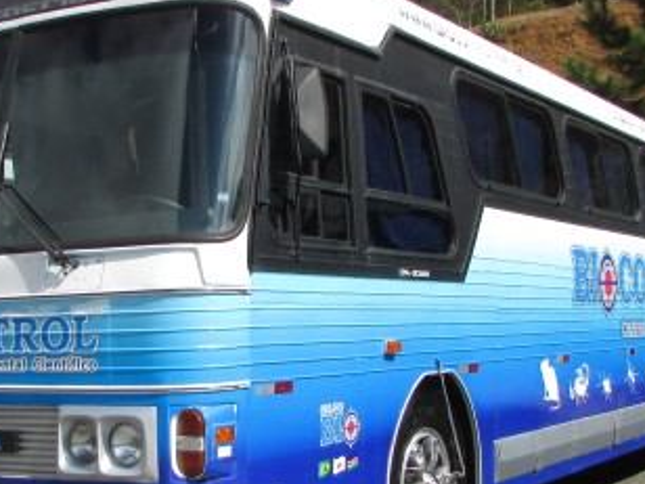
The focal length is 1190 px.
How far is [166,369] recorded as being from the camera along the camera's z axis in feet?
16.1

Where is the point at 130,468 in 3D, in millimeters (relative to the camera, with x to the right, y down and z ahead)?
(-801, 946, 4909)

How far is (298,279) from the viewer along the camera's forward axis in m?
5.55

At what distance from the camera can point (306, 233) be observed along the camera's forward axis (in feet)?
18.5

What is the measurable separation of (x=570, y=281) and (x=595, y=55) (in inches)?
1661

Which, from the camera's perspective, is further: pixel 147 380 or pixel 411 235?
pixel 411 235

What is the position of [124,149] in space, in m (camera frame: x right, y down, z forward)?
(-0.89, -0.41, 5.26)

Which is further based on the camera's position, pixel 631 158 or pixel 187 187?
pixel 631 158

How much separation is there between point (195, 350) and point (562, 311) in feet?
15.7

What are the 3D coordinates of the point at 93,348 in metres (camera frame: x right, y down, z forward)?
(-0.98, 0.46, 5.02)

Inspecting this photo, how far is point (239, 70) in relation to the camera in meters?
5.29

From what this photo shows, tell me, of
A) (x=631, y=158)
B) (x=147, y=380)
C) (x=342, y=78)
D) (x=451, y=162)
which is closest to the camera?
(x=147, y=380)

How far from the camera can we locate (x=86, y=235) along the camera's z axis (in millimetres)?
5185

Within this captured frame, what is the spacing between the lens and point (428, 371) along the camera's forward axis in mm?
6776

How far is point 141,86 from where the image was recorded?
5.33 meters

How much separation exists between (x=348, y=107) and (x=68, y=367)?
2094 mm

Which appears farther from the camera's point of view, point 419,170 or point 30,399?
point 419,170

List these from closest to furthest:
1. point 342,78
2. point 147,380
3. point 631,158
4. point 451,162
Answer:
point 147,380, point 342,78, point 451,162, point 631,158

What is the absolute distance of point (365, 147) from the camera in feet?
20.7

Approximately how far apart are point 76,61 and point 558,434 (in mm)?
4861

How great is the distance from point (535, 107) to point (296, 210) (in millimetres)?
3883

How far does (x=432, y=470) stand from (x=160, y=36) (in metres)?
3.00

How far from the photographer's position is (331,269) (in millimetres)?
5846
